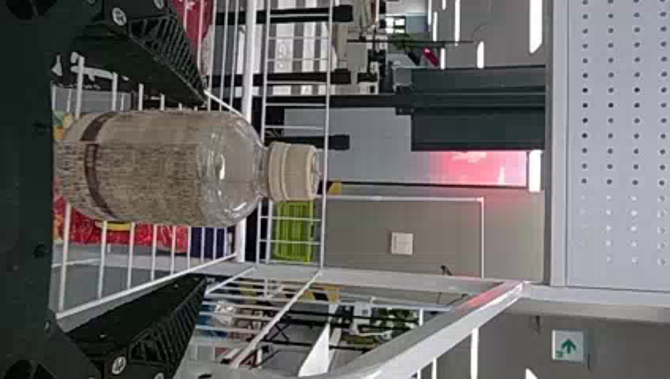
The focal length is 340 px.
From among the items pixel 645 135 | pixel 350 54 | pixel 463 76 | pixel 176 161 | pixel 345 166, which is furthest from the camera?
pixel 350 54

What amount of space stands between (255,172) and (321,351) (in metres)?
1.495

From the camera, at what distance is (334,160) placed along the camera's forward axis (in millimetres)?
2130

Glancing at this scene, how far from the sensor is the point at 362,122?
6.964 ft

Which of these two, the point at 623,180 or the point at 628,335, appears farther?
the point at 628,335

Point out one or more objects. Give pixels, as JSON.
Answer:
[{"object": "clear bottle", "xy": [169, 168]}]

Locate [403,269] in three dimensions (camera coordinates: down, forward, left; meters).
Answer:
(0.473, 1.996, -0.370)

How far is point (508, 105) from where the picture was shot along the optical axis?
1.256m

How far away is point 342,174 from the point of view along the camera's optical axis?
83.33 inches

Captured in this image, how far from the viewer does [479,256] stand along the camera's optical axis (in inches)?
75.97

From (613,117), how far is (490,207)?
1.722 m

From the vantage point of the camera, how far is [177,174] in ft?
0.530

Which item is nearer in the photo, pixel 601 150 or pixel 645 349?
pixel 601 150

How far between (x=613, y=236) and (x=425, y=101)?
1.006 m

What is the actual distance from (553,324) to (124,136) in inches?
134.22

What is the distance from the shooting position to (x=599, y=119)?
14.10 inches

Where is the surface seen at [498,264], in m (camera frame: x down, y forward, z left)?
(0.437, 1.952, -0.905)

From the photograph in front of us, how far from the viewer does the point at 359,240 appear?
2.053 m
